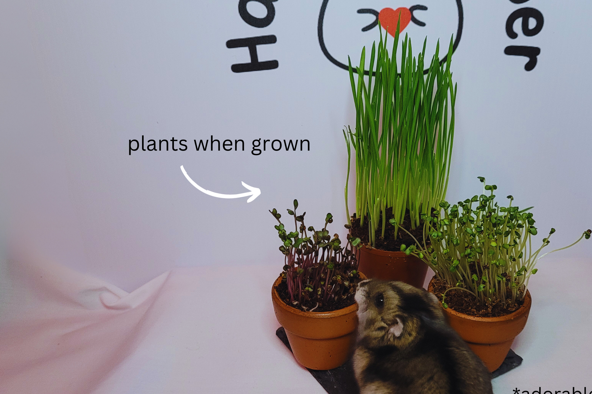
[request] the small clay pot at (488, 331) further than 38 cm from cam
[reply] No
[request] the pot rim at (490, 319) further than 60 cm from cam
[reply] No
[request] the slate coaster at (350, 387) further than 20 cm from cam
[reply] Yes
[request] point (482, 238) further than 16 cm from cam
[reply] Yes
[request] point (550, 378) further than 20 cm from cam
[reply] Yes
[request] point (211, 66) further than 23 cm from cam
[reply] Yes
